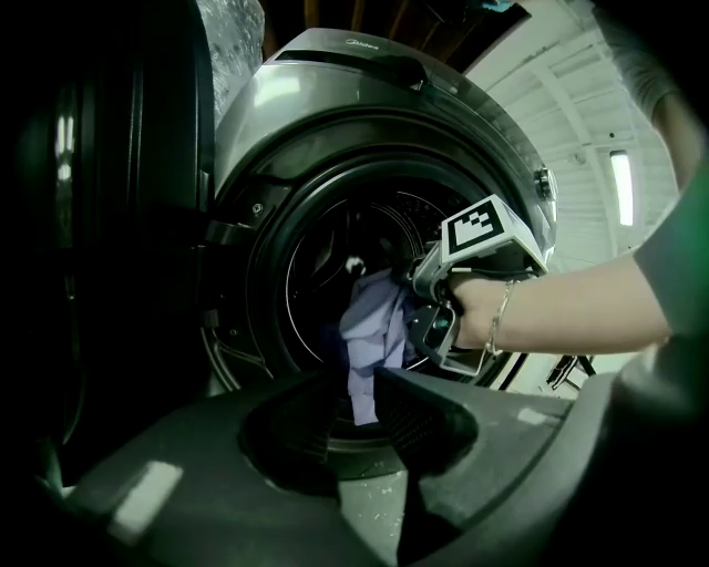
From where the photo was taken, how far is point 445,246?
147 millimetres

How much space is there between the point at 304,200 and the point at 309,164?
3.7 cm

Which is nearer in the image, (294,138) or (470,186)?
(294,138)

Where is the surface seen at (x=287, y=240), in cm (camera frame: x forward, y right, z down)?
(15.0, -6.6, -4.3)

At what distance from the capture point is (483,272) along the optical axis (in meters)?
0.130

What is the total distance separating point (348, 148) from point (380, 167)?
0.120 feet

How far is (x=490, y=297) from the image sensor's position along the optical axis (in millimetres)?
119

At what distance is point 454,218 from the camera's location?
0.156 m

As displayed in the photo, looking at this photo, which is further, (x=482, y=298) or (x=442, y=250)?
(x=442, y=250)

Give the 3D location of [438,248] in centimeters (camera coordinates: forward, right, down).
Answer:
(16.0, 8.5, -3.9)

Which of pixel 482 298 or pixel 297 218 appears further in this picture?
pixel 297 218

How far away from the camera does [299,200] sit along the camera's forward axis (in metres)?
0.142

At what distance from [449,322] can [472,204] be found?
148 mm

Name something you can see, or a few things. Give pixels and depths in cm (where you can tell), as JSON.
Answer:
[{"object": "drum", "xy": [317, 266], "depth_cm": 58.1}, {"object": "purple garment", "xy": [370, 333]}, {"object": "washing machine", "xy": [366, 78]}]

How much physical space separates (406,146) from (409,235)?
1.650 ft

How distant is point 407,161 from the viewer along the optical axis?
5.73 inches

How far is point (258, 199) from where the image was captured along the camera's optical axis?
0.135 meters

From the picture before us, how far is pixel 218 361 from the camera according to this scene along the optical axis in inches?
6.16
